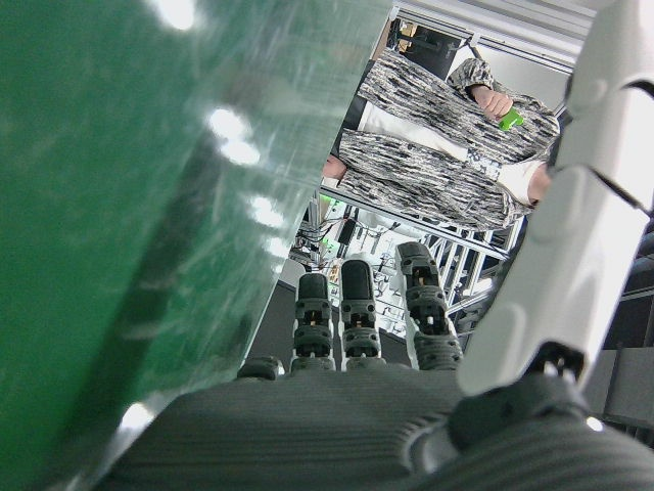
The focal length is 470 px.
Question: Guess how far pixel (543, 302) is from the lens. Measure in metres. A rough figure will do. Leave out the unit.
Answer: 0.08

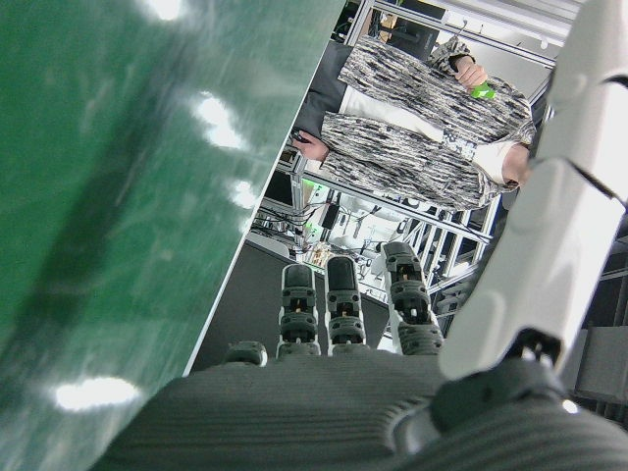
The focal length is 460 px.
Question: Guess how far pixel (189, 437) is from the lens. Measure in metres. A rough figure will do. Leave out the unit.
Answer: 0.09

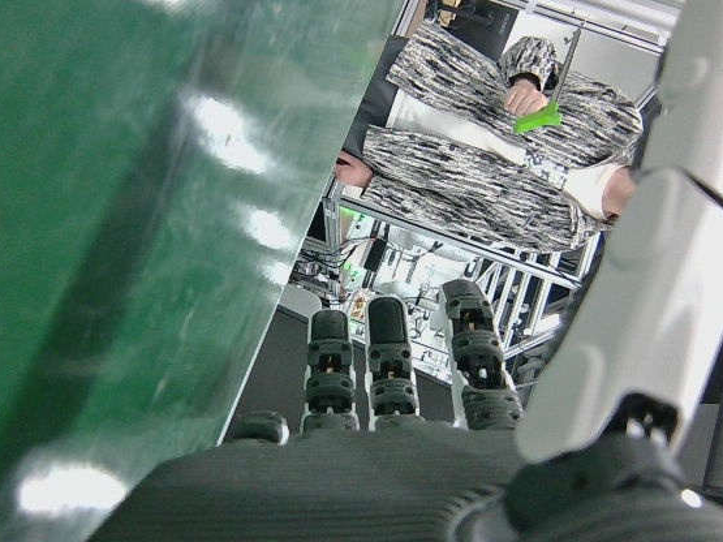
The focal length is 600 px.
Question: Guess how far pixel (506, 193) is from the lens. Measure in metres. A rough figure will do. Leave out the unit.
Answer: 1.53

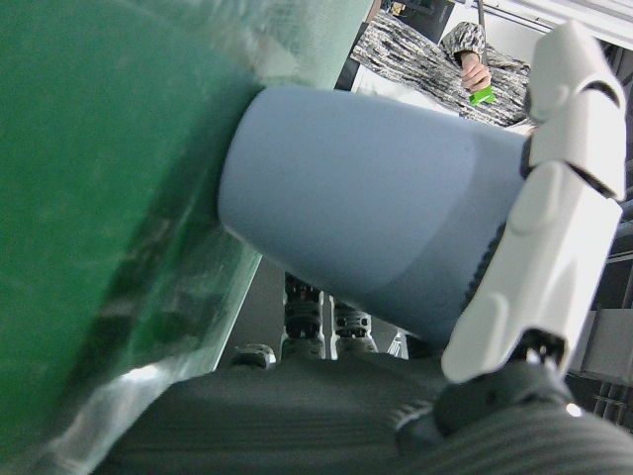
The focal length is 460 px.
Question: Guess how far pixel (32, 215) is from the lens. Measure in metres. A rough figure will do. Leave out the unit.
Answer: 0.07

